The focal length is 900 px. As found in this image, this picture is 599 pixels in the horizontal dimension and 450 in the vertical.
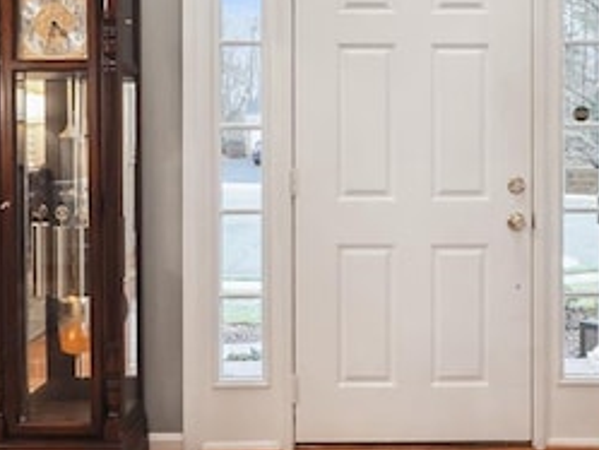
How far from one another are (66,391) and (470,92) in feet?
6.16

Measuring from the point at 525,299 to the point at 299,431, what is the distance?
3.41 feet

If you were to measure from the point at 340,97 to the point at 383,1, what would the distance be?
415 millimetres

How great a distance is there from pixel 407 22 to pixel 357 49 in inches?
8.8

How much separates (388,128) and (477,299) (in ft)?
2.50

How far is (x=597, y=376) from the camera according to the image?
3.55 m

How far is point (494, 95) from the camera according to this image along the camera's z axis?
3.47 meters

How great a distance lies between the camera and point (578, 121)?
11.4 feet

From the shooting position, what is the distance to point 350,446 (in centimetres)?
361

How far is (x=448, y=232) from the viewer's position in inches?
139

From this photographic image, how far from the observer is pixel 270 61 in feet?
11.5

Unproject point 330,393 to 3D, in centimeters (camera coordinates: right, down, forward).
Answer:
(13, 67, 360)

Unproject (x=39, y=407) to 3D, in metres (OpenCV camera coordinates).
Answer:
(-0.92, 0.65, 3.30)

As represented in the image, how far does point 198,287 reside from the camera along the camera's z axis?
355cm

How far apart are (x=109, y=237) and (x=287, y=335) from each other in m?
0.82

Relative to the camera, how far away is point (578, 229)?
352 cm

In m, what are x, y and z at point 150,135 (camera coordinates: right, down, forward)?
(-0.58, -0.35, 3.54)

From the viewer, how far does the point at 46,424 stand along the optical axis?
3.29m
